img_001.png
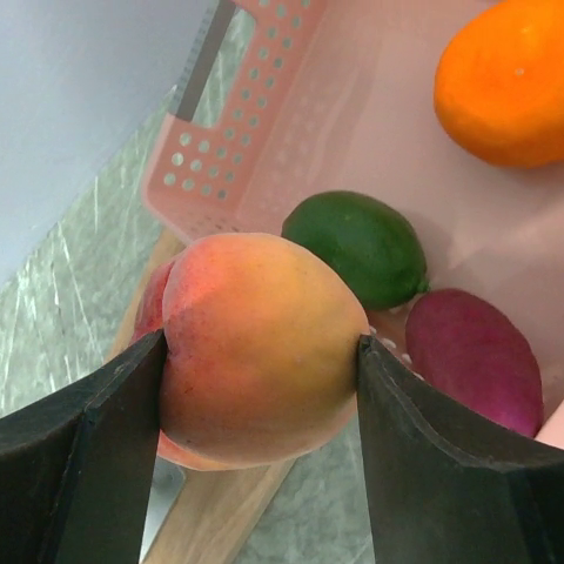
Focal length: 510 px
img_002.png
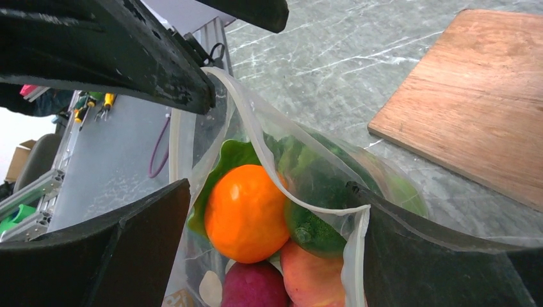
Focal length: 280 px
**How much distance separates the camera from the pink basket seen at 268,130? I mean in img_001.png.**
roughly 38.4 centimeters

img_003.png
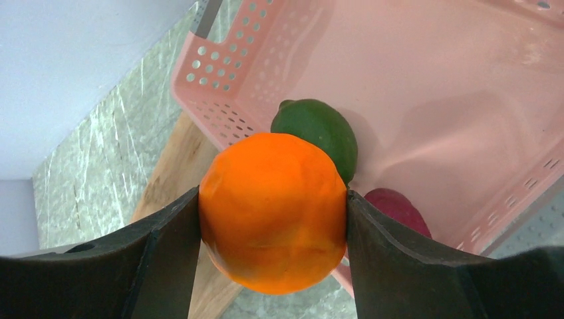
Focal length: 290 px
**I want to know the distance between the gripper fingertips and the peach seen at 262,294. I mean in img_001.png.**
roughly 2.4 centimeters

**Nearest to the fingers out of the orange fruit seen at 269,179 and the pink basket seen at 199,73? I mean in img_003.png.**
the orange fruit

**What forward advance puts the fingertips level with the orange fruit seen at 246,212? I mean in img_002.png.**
roughly 0.9 centimeters

